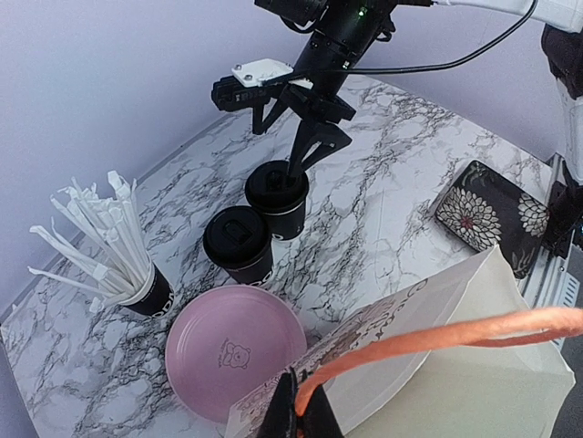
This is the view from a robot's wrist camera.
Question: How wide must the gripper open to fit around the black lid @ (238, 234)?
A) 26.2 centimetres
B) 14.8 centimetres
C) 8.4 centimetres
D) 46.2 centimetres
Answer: C

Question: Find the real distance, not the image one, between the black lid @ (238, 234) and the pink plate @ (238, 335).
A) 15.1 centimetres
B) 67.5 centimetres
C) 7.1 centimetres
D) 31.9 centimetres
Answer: A

